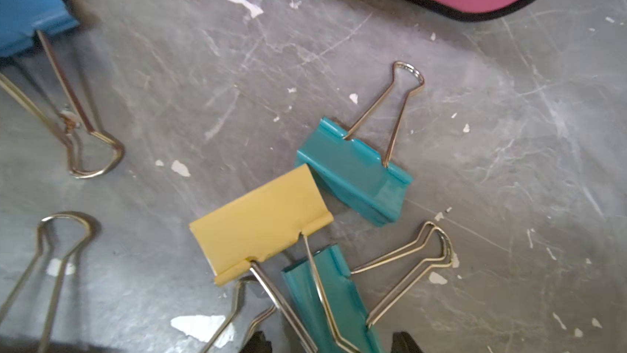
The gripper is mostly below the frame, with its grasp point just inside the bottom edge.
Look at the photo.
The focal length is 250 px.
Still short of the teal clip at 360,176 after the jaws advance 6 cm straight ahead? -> No
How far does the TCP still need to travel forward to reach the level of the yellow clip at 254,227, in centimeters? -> Moving straight along its axis, the tool tip reaches the level of the yellow clip at 254,227 after 2 cm.
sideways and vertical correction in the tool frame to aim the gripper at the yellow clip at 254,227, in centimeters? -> In the gripper's own frame, pointing the fingers straight at the yellow clip at 254,227 calls for a shift of 3 cm left and 4 cm up.
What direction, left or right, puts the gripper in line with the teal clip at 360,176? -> The lateral correction needed for the teal clip at 360,176 is to the right.
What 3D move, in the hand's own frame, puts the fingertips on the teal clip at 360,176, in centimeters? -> The fingertips will meet the teal clip at 360,176 after a gripper-frame move of 1 cm right, 5 cm up and 4 cm forward.
